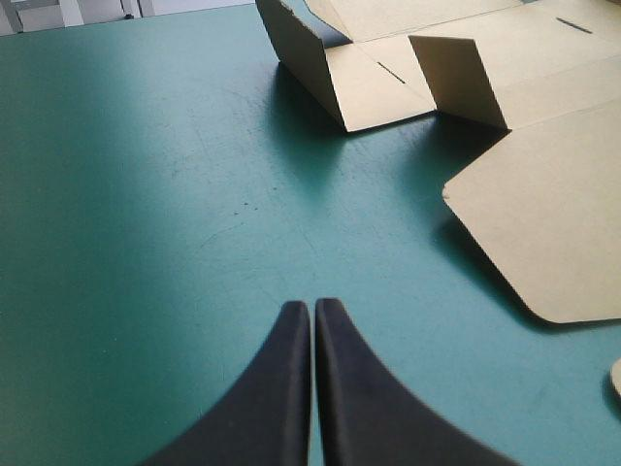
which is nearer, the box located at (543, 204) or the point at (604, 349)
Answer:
point at (604, 349)
